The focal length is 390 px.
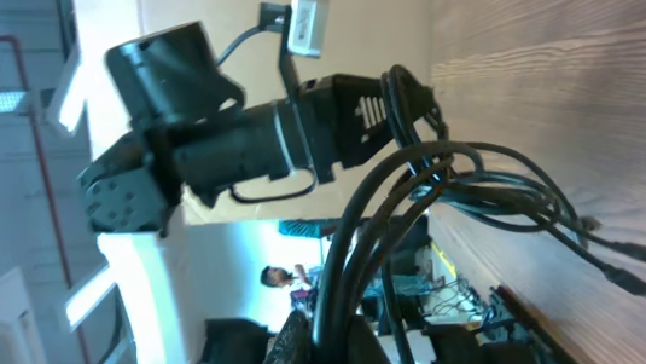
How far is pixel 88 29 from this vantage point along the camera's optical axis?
35.76 inches

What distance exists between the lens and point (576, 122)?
422 millimetres

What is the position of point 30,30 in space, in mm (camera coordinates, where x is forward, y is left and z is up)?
(3094, 2224, 1151)

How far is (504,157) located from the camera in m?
0.584

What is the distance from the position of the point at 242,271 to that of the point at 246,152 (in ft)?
12.389

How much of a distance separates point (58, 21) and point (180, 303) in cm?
356.1

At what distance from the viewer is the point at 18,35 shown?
3095 mm

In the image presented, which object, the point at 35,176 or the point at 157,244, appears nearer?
the point at 157,244

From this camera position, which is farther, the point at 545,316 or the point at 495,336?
the point at 495,336

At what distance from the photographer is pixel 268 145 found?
297 mm

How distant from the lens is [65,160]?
3299mm

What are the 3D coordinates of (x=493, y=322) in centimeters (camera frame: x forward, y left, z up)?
(57.0, -25.6, -21.0)

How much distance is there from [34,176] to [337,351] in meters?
4.020

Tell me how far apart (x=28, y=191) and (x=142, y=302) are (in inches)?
147.19

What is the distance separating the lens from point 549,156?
0.474m

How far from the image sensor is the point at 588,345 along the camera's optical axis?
0.411 meters

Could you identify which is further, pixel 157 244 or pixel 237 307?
pixel 237 307
